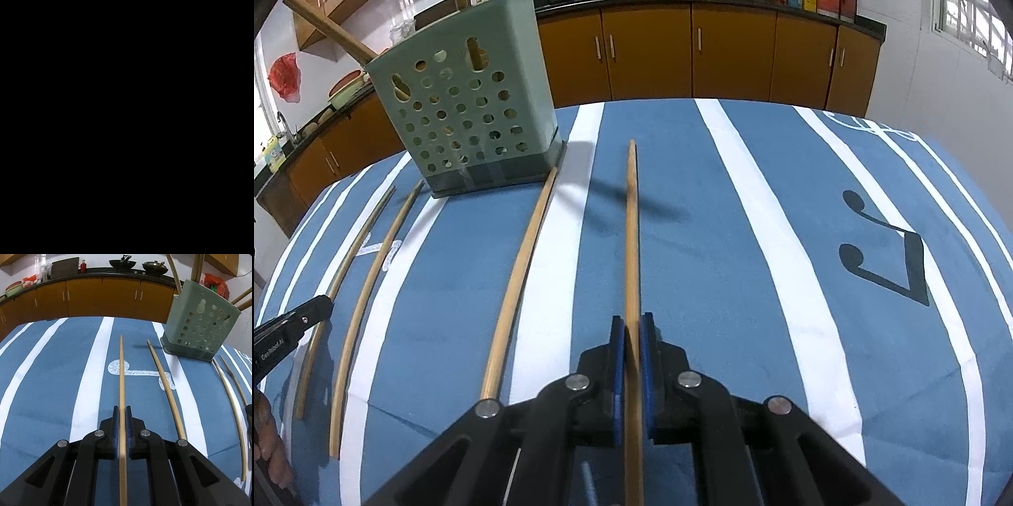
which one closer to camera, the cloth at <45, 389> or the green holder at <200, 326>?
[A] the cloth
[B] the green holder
A

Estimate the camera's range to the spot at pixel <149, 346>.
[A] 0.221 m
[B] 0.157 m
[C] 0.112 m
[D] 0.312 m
A

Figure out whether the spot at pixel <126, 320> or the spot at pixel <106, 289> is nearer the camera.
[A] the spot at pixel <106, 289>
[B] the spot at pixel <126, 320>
B

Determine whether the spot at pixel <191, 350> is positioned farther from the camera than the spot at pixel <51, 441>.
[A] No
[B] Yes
B

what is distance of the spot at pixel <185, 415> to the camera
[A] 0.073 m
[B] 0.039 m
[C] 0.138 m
C

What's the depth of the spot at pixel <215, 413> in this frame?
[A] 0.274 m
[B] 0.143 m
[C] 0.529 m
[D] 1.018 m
B

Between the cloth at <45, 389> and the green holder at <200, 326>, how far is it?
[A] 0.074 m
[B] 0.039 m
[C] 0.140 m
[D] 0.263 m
D

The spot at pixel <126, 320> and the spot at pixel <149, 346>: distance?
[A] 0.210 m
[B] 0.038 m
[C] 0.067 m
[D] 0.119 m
D

